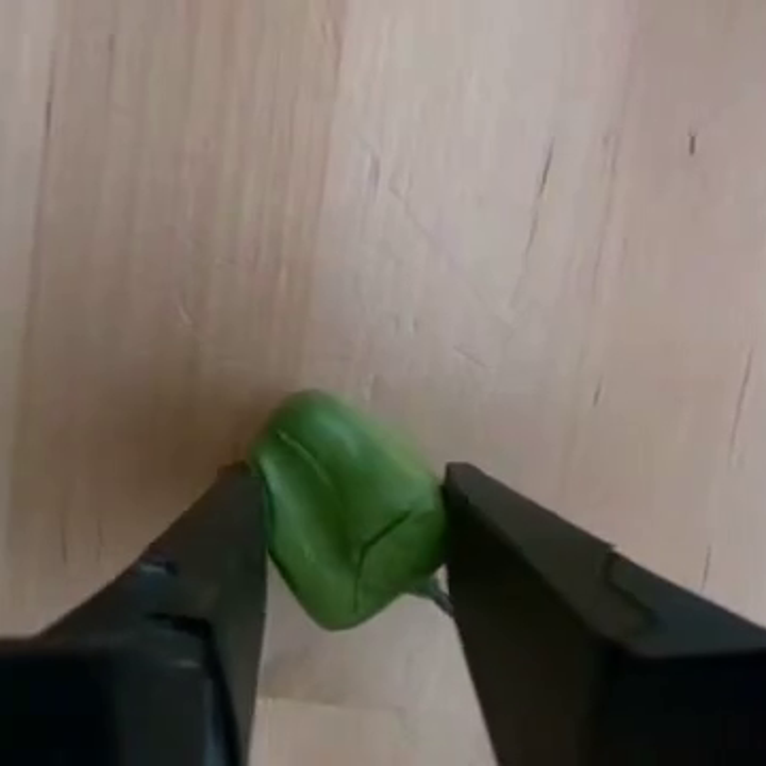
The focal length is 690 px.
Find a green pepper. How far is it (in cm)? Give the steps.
Position in the image: (354, 488)
Edge pixels: (288, 400), (398, 594)
Size in the image = √((398 − 288)² + (594 − 400)²) = 223 px
Real size ≈ 3.3 cm
Depth = focal length × real size ÷ size in the image = 690 × 3.3 ÷ 223 = 10.2 cm
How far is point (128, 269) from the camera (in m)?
0.113
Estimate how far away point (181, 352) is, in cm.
11.5
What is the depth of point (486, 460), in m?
0.119
